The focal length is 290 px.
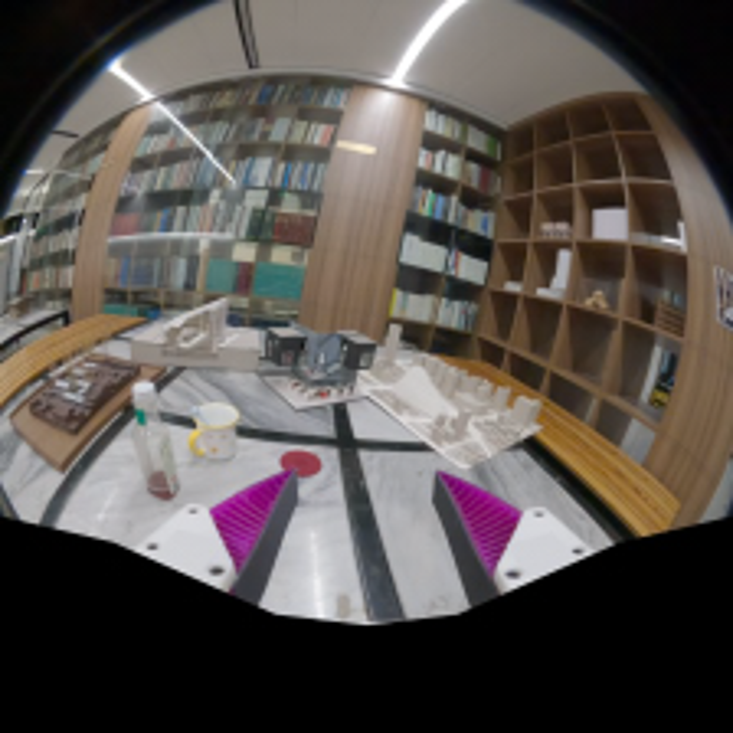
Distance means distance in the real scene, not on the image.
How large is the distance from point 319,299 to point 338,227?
642mm

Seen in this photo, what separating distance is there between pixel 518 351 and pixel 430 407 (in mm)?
1610

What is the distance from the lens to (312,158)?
6.856ft

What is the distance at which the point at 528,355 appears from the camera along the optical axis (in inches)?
81.79

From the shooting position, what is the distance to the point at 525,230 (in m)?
2.39

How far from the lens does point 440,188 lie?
243.1 cm

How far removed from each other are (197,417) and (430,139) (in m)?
3.06

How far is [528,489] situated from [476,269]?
2392 mm

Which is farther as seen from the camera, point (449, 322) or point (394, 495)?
point (449, 322)

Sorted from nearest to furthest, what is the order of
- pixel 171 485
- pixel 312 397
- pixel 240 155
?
pixel 171 485 < pixel 312 397 < pixel 240 155

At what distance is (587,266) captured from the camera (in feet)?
4.96

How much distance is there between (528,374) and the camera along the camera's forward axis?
2395 millimetres

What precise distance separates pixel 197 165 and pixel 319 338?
2447mm

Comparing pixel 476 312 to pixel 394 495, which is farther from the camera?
pixel 476 312

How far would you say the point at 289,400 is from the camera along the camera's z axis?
2.694ft

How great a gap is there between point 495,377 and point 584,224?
1416 mm

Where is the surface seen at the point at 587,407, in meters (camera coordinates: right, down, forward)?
(1.878, 0.357, 1.873)

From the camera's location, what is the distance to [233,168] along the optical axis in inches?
73.37

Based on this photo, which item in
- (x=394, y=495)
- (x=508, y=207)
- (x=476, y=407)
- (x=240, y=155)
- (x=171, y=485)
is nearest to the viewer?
(x=171, y=485)

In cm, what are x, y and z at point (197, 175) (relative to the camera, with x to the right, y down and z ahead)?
(-154.9, -174.5, 180.4)

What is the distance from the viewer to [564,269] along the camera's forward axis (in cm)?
158.7

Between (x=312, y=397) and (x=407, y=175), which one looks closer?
(x=312, y=397)

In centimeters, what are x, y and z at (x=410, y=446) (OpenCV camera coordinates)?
(11.4, 21.3, 72.6)
